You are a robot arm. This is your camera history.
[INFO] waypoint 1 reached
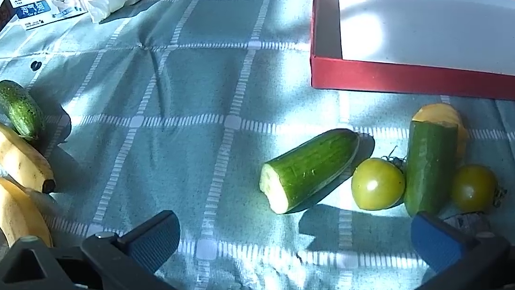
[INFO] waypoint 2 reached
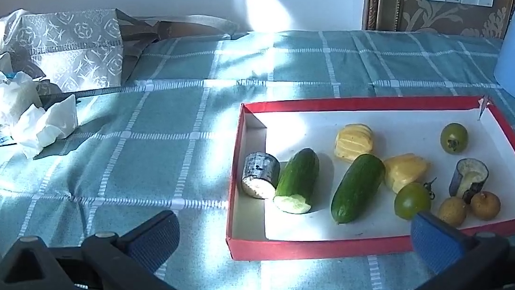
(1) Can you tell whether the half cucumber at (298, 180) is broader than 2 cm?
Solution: yes
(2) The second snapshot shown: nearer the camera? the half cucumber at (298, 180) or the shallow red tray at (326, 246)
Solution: the shallow red tray
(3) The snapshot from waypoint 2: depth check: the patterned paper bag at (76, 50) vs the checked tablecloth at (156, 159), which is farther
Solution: the patterned paper bag
